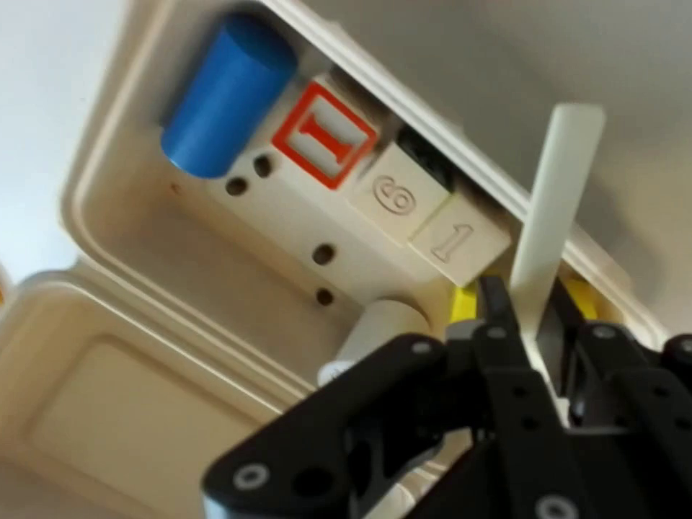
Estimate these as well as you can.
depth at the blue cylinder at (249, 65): 18.8 centimetres
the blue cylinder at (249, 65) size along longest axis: 6.6 centimetres
